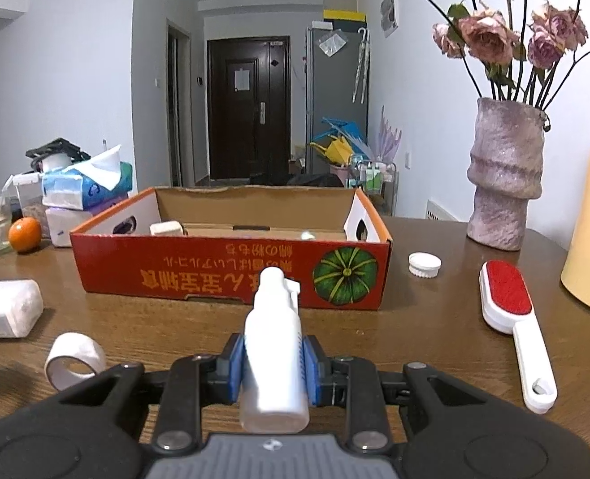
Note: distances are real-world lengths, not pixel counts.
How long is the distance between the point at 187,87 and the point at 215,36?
44.23 inches

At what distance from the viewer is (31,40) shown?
2006mm

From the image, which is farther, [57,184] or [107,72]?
[107,72]

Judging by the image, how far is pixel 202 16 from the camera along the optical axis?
3876 mm

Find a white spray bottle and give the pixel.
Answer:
(275, 353)

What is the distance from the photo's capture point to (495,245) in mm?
482

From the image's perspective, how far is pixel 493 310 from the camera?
0.275m

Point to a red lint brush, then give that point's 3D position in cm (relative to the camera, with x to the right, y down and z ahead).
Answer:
(510, 312), at (20.4, 6.4, 26.0)

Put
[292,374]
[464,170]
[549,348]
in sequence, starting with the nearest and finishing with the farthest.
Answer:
[292,374] → [549,348] → [464,170]

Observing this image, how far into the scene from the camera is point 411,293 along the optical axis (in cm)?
34.8

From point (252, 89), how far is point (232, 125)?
593mm

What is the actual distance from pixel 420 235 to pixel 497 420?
0.503 metres

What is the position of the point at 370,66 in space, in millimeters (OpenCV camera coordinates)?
(686, -1548, 2637)

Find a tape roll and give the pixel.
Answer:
[74,360]

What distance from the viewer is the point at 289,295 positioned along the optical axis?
0.541ft

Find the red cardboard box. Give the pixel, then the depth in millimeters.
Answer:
[201,274], 305 millimeters

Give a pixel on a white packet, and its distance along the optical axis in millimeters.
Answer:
(2, 309), 217 millimeters

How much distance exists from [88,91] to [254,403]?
10.129ft

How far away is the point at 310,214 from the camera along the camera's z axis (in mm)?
513

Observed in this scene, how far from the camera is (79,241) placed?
29.8 centimetres

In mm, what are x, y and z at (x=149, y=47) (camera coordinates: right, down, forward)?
(-1310, -1829, 2537)

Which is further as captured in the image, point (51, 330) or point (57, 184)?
point (57, 184)
